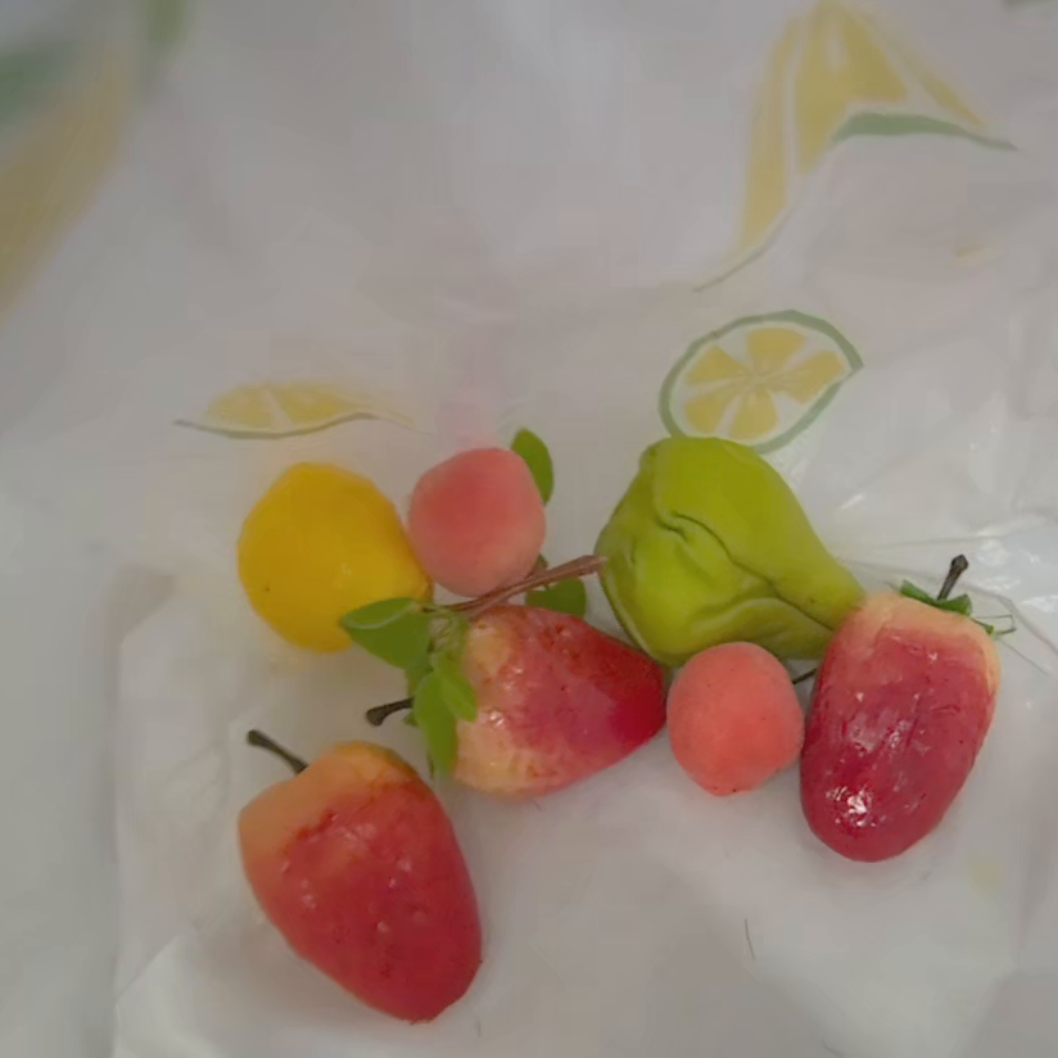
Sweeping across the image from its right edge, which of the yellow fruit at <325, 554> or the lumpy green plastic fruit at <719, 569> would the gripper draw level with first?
the lumpy green plastic fruit
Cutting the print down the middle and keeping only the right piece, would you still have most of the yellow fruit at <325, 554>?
no
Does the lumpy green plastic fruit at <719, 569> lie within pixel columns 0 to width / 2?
no
